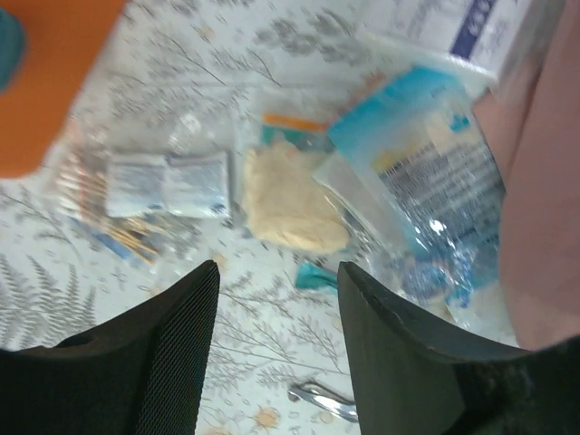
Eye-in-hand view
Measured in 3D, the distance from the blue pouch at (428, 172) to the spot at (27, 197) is 330 millimetres.
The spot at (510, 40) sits 245 millimetres from the camera.
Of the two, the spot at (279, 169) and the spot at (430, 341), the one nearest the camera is the spot at (430, 341).
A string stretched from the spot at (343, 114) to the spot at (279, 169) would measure 61 millimetres.
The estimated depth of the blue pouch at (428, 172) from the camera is 268 millimetres.
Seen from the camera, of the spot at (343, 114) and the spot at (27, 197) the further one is the spot at (27, 197).
